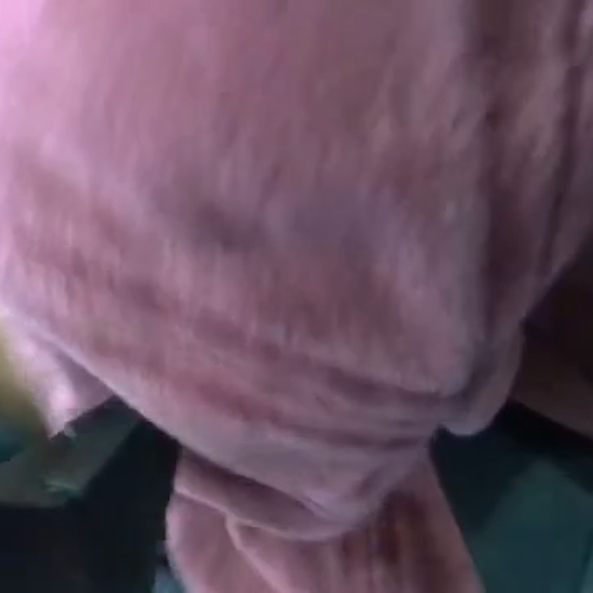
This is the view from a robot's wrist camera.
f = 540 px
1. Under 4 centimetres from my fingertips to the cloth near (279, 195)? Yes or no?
no
